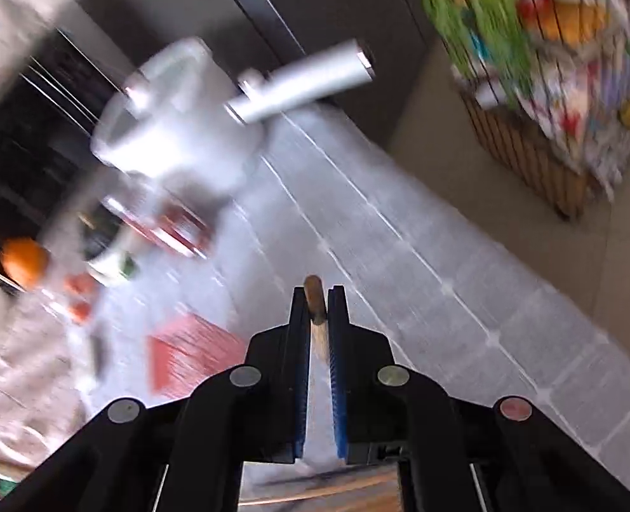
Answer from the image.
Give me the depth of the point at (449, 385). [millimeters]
About 310 millimeters.
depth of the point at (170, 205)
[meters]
About 0.489 meters.
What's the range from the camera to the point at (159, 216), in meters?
About 0.479 meters.
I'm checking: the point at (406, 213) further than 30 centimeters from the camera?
Yes.
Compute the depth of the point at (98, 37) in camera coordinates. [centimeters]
About 81.0 centimeters.
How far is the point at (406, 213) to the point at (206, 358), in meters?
About 0.254 meters.
